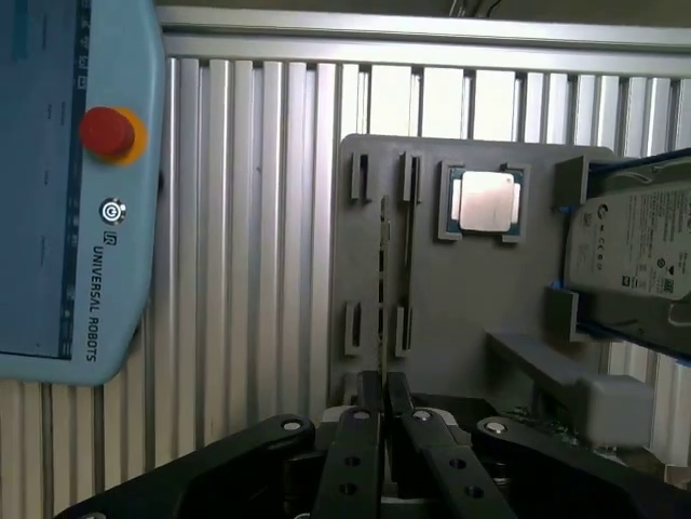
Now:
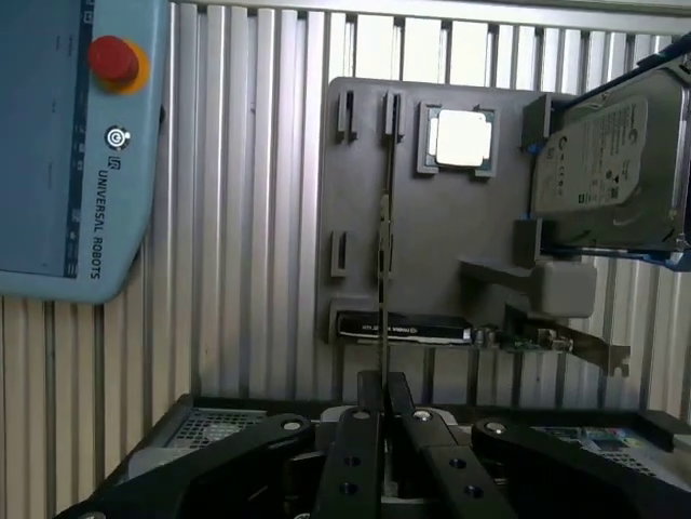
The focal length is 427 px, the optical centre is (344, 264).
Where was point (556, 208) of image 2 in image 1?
[595, 283]
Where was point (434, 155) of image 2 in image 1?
[457, 220]
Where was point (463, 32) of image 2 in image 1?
[488, 81]
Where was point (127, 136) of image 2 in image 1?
[123, 209]
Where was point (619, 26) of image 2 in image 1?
[662, 71]
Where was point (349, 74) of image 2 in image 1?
[363, 128]
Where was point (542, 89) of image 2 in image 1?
[576, 141]
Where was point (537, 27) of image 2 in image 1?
[569, 74]
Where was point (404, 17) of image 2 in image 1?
[422, 67]
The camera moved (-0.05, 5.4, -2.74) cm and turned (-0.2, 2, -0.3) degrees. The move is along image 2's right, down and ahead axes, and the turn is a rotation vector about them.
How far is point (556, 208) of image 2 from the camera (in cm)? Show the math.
Match in image 1: (595, 283)
Lens distortion: small
Without the rotation = (595, 283) rotated by (0.2, -2, 0.3) degrees = (575, 282)
Disparity in y = 282 − 208 = 74 px
Pixels from centre = 282 − 264 = 18 px
Depth = (focal length × move down − pixels from centre × move ahead) / disparity = (427 × 5.4 − 18 × (-2.74)) / 74 = (2305.8 − (-49.32)) / 74 = 2355.12 / 74 = 31.8 cm
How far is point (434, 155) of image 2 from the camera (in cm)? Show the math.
Match in image 1: (457, 220)
Lens distortion: small
Without the rotation = (457, 220) rotated by (0.2, -2, 0.3) degrees = (441, 219)
Disparity in y = 219 − 155 = 64 px
Pixels from centre = 219 − 264 = -45 px
Depth = (focal length × move down − pixels from centre × move ahead) / disparity = (427 × 5.4 − (-45) × (-2.74)) / 64 = (2305.8 − 123.3) / 64 = 2182.5 / 64 = 34.1 cm
